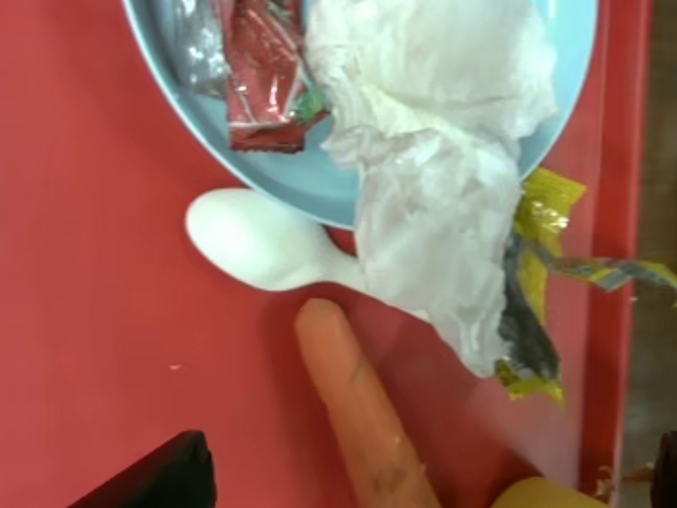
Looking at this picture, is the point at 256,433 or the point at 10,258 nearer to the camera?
the point at 10,258

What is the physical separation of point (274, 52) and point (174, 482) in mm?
144

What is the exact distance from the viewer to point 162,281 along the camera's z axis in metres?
0.225

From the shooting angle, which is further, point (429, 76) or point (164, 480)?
point (429, 76)

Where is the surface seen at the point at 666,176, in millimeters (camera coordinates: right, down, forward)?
(179, -43, 316)

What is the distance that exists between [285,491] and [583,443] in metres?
0.163

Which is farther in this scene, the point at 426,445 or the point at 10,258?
the point at 426,445

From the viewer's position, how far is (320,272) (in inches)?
9.33

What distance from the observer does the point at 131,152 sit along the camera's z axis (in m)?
0.215

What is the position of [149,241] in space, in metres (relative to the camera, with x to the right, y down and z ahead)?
(-0.062, -0.004, 0.221)

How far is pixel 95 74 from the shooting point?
0.681ft

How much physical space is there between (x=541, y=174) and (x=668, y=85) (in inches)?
4.18

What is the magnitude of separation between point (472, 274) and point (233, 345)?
91mm

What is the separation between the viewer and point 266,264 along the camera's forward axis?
0.228 meters

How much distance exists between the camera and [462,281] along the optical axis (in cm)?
21.5

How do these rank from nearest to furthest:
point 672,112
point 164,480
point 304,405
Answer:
point 164,480 < point 304,405 < point 672,112

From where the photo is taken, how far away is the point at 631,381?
32.9 cm

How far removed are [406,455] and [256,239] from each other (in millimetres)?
101

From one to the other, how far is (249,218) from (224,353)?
0.168 ft

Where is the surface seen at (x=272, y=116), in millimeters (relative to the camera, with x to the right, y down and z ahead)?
(-20, -43, 198)

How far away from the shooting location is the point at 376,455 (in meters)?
0.238

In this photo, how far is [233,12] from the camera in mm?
187

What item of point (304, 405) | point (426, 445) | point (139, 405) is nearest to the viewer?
point (139, 405)
